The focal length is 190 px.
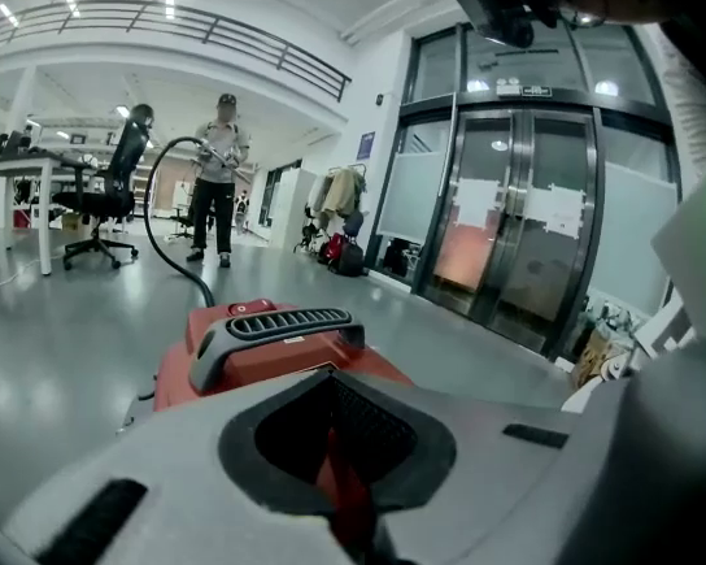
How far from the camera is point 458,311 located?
221.9 cm

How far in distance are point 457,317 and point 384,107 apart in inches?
126.19

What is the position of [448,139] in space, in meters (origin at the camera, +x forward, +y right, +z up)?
(2.077, 1.282, 1.817)

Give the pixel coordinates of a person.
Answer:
(219, 172)

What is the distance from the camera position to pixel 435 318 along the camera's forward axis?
1.84m

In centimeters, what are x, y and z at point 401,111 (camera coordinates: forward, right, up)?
(249.1, 86.1, 272.5)

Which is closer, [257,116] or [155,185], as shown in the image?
[257,116]

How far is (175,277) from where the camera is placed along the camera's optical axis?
1.07 metres

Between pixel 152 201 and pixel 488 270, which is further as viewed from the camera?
pixel 152 201

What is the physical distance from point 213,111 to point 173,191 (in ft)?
13.91

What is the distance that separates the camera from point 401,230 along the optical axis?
9.152 ft

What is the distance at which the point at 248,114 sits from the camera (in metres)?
2.72

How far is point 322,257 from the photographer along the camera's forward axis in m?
2.93

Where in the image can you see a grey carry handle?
[278, 327]

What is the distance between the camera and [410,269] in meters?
2.74

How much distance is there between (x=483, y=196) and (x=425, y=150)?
3.818ft

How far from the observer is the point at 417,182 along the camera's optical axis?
256.1 cm

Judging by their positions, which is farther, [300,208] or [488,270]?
[300,208]

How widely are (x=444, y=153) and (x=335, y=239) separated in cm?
193.1
